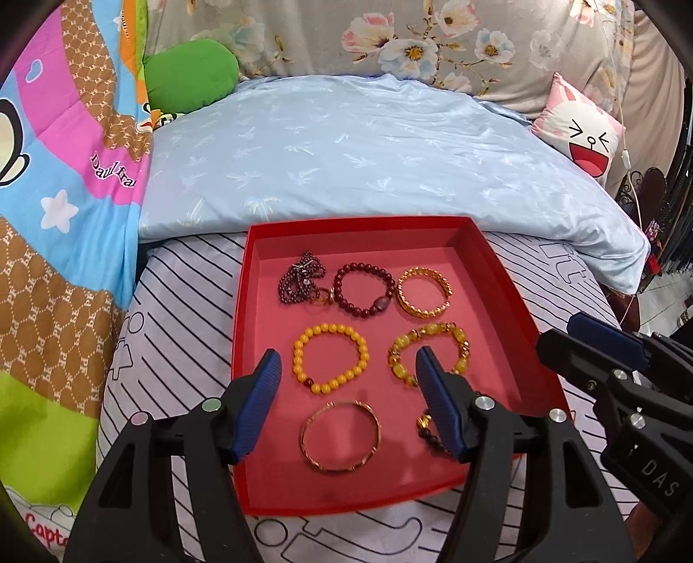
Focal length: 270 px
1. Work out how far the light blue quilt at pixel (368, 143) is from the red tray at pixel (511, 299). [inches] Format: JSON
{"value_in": 13.1}
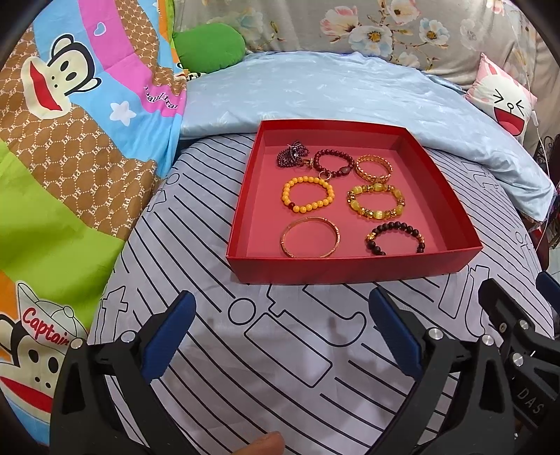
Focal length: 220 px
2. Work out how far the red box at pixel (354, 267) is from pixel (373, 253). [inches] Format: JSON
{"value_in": 2.2}
